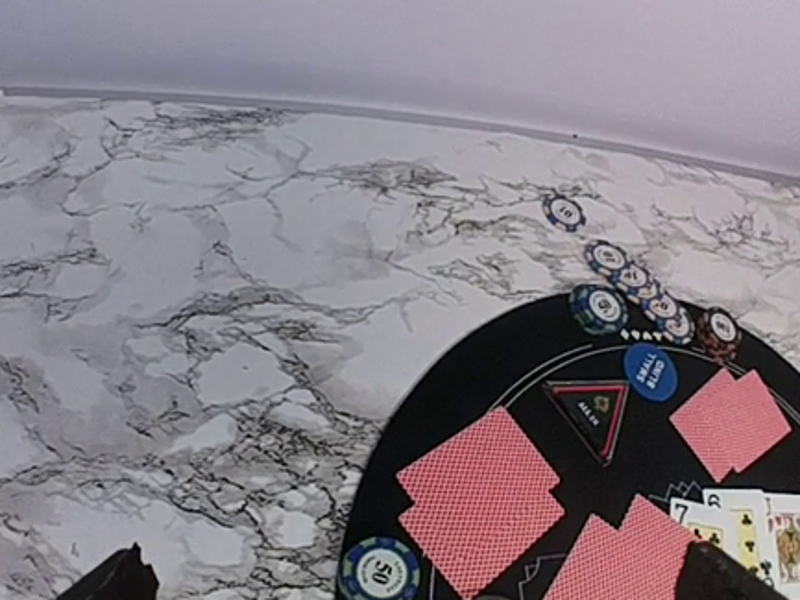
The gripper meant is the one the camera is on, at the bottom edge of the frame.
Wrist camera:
Looking down the gripper's axis, the fingertips are behind the red-backed card at (468, 541) by 17.6 centimetres.
From the hand's current position, the red-backed card at (468, 541) is to the right.
